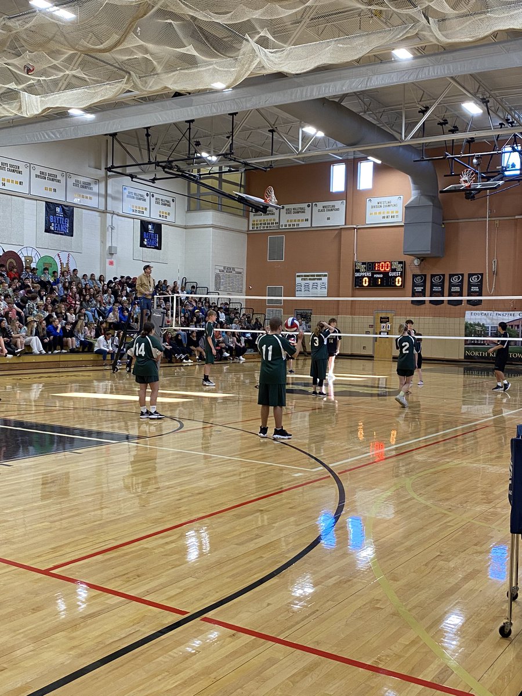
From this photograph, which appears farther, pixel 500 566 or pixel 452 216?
pixel 452 216

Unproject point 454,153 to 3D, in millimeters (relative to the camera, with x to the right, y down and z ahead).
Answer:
(8270, -8319, 28172)

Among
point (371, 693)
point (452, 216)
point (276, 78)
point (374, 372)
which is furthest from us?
point (452, 216)

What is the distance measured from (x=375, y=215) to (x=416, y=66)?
20049 millimetres

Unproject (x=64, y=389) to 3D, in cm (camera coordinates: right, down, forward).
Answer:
(-435, 92, 1459)

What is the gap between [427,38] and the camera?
7.59 meters

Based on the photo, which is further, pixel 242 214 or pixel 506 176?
pixel 242 214

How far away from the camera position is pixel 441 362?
29391 mm

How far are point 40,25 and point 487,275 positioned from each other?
80.1 feet

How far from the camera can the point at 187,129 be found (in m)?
27.2

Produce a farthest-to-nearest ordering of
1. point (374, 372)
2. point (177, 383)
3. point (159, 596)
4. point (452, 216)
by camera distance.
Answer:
point (452, 216), point (374, 372), point (177, 383), point (159, 596)

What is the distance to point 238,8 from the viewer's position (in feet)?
21.9

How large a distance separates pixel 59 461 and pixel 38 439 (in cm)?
143

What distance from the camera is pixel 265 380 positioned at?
8867mm

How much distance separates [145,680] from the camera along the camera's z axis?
2855 mm

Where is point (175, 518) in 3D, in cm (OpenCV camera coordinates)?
(-70, 138, 536)

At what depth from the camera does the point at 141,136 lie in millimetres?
27922

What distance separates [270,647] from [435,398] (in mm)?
12748

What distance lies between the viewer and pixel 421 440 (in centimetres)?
955

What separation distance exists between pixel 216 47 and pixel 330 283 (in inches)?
945

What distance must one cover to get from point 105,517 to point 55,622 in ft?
6.44

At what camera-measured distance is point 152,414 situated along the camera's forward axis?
1079 centimetres
